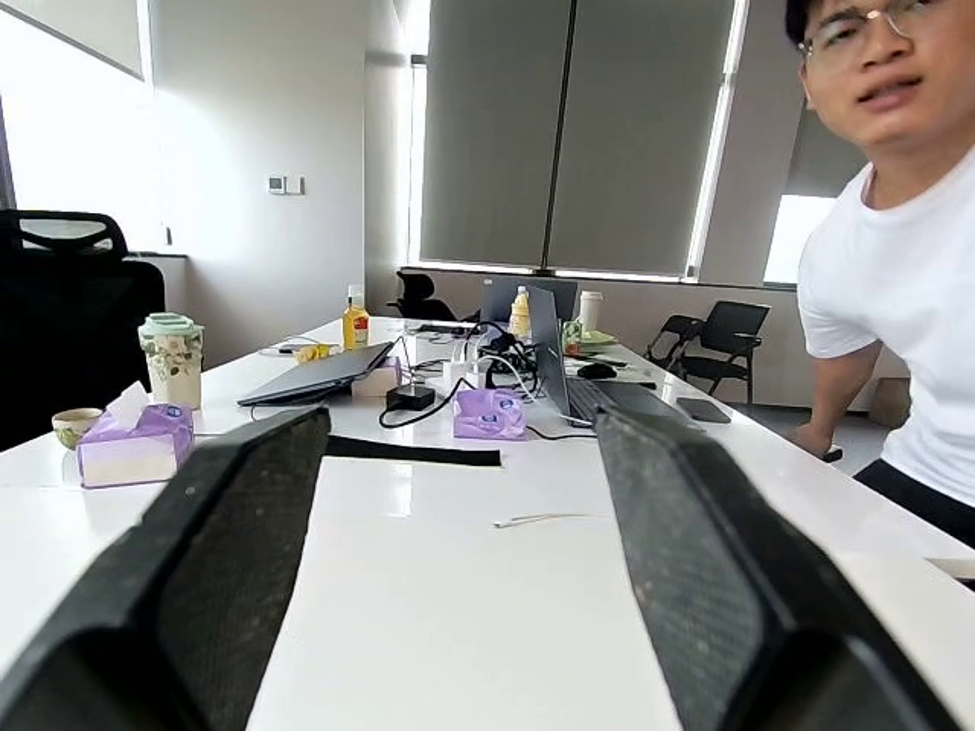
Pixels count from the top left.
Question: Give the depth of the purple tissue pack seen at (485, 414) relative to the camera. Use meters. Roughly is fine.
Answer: ~0.75 meters

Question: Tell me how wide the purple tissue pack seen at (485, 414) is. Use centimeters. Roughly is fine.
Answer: ~8 centimeters

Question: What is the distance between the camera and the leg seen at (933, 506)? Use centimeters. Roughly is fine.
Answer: ~74 centimeters

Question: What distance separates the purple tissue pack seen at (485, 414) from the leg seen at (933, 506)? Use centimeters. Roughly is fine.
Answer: ~74 centimeters

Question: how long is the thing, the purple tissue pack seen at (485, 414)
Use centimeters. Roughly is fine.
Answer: ~11 centimeters

